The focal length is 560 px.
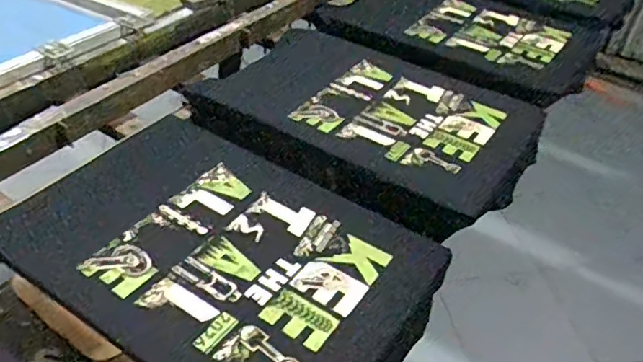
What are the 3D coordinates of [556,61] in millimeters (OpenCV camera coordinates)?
(629, -319, 1508)

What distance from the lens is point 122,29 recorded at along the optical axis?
123.2 cm

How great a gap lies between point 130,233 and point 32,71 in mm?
471

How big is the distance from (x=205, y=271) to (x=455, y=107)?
0.624 meters

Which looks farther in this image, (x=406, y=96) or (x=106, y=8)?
(x=106, y=8)

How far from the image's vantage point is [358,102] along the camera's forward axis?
1.146 m

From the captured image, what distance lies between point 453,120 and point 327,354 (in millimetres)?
582

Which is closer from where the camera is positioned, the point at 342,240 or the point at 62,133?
the point at 342,240

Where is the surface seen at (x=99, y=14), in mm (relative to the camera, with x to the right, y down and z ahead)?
(-510, -382, 1299)

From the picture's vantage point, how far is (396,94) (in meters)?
1.187

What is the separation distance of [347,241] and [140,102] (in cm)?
56.3

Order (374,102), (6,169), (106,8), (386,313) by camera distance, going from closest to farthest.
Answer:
(386,313)
(6,169)
(374,102)
(106,8)

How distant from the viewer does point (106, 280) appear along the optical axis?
77.9cm

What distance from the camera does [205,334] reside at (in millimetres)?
718

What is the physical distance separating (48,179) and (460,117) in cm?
77.1

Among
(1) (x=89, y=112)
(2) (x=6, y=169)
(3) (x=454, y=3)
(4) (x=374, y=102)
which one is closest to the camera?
(2) (x=6, y=169)

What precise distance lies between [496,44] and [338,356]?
96.8cm

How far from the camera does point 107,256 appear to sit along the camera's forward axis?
0.806 m

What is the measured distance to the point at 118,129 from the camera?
1096 millimetres

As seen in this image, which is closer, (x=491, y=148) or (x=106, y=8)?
(x=491, y=148)

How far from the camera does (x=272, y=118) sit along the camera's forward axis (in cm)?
113.3

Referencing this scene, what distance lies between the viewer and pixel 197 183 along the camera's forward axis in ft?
3.066

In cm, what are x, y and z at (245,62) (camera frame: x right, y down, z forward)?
(-18.4, -28.7, 136.7)
